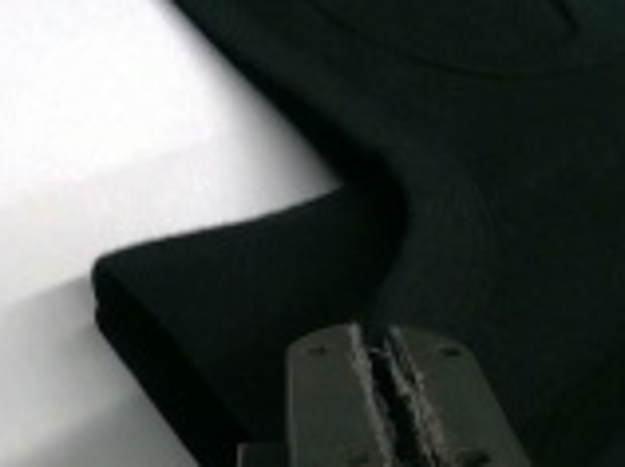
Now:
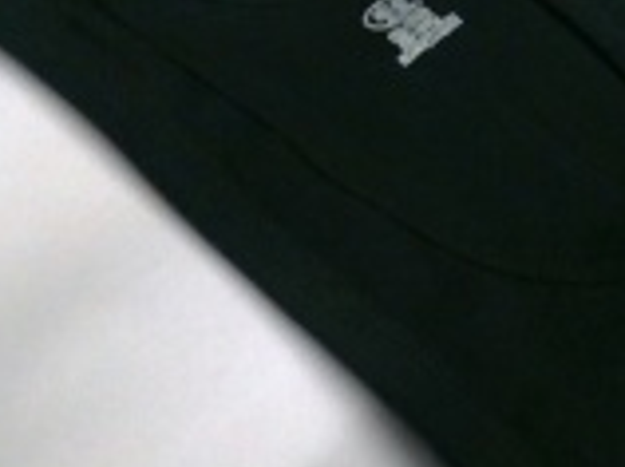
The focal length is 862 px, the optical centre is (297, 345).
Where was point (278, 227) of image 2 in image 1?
out of view
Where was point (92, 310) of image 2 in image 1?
[57, 11]
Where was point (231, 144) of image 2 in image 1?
out of view
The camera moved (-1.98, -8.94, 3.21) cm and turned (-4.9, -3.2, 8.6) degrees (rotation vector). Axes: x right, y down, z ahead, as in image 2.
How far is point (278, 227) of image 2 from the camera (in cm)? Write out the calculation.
Match in image 1: out of view, so can't triangulate
Estimated depth ≈ 20.7 cm
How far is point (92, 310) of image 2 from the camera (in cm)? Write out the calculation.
Match in image 1: (57, 11)
Lens distortion: small
With the camera's turn undone = (57, 11) rotated by (4.9, 3.2, -8.6) degrees = (47, -33)
Disparity in y = -33 - 310 = -343 px
Pixels from centre = -33 - 345 = -378 px
Depth = (focal length · move down - pixels from centre · move ahead) / disparity = (862 · (-8.94) - (-378) · 3.21) / (-343) = (-7706.28 - (-1213.38)) / (-343) = -6492.9 / (-343) = 18.9 cm
